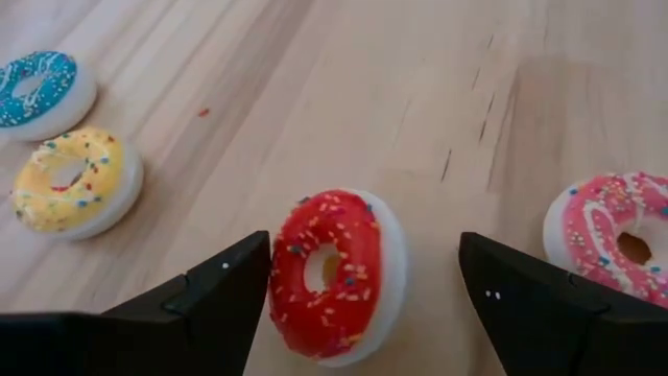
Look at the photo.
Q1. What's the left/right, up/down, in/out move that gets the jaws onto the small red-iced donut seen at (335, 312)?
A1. 0.4 inches to the left; 0.1 inches down; 1.0 inches back

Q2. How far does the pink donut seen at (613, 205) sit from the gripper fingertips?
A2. 2.9 inches

